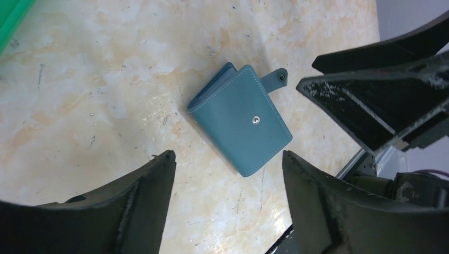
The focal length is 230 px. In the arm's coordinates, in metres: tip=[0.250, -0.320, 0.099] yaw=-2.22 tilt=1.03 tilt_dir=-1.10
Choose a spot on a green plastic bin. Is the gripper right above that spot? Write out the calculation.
Green plastic bin: at (11, 20)
Spot straight below the gripper: (175, 148)
Gap right in the picture ≈ -0.111 m
Gap up in the picture ≈ 0.077 m
Picture right, in the arm's axes = (cos(yaw), sin(yaw)) = (cos(-2.22), sin(-2.22)) = (-0.605, -0.797)
Picture up, in the arm's axes = (-sin(yaw), cos(yaw)) = (0.797, -0.605)
Move = gap right × picture right + gap up × picture up = -0.111 × (-0.605, -0.797) + 0.077 × (0.797, -0.605) = (0.129, 0.042) m
Goal = tip + move = (0.250, -0.320) + (0.129, 0.042) = (0.379, -0.278) m
Distance to move = √(0.129² + 0.042²) = 0.136 m
Lined up (within 0.02 m)? 0.136 ≥ 0.02, so no
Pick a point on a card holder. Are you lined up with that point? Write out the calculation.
Card holder: at (233, 110)
Spot straight below the gripper: (175, 148)
Gap right in the picture ≈ 0.046 m
Gap up in the picture ≈ 0.036 m
Picture right, in the arm's axes = (cos(yaw), sin(yaw)) = (cos(-2.22), sin(-2.22)) = (-0.605, -0.797)
Picture up, in the arm's axes = (-sin(yaw), cos(yaw)) = (0.797, -0.605)
Move = gap right × picture right + gap up × picture up = 0.046 × (-0.605, -0.797) + 0.036 × (0.797, -0.605) = (0.001, -0.058) m
Goal = tip + move = (0.250, -0.320) + (0.001, -0.058) = (0.251, -0.378) m
Distance to move = √(0.001² + (-0.058)²) = 0.058 m
Lined up (within 0.02 m)? 0.058 ≥ 0.02, so no
